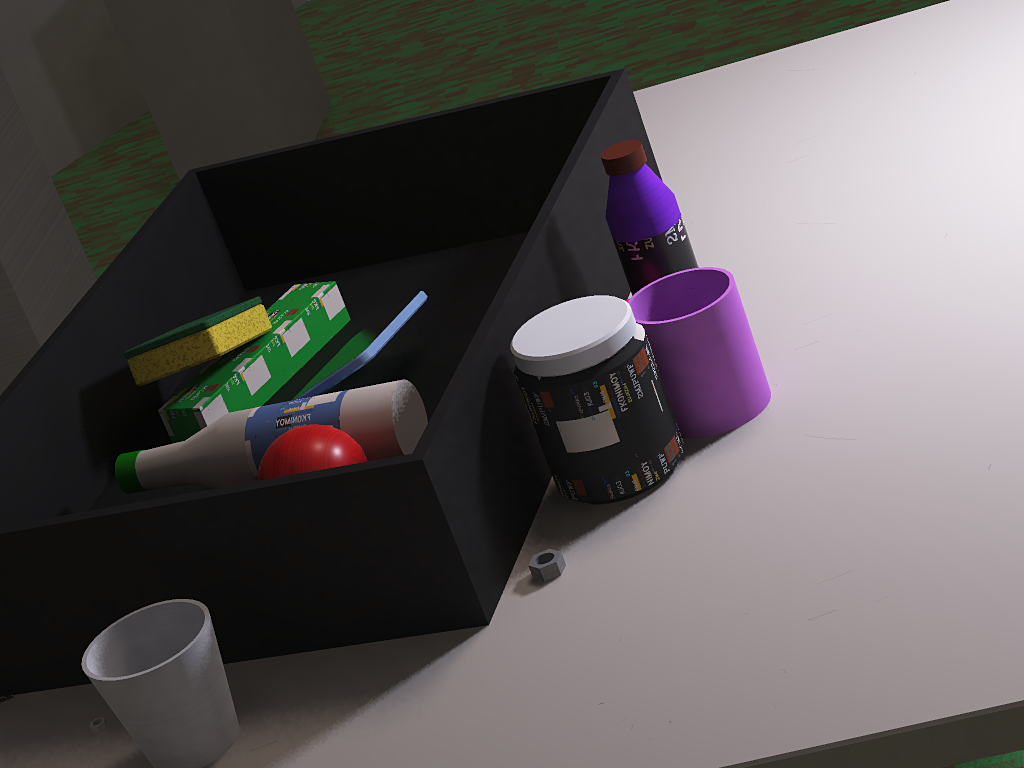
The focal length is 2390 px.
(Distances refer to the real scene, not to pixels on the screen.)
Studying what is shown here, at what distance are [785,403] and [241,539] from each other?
14.70 inches

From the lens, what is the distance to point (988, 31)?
205.3cm

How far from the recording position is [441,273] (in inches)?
77.64

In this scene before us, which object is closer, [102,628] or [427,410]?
[102,628]

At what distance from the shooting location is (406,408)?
5.455 feet

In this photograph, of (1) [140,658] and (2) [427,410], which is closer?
(1) [140,658]

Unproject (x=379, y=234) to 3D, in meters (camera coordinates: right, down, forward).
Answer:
(-0.112, -0.127, 2.025)

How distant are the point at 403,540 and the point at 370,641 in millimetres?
83

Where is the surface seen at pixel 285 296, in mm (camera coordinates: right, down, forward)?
(-184, -71, 1938)

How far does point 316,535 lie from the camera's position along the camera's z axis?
145.0 centimetres

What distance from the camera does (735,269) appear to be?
1793 mm

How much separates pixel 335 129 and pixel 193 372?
3.288 m

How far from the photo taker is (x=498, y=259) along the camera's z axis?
6.423 ft

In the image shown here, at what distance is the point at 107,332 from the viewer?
1.859m

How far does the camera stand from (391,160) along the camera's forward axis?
1987 millimetres

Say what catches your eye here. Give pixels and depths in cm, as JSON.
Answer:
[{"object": "jar", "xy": [596, 400], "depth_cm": 149.8}, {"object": "mug", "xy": [703, 350], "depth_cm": 154.5}]

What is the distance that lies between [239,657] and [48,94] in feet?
13.990

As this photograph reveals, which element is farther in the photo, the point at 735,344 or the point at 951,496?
the point at 735,344
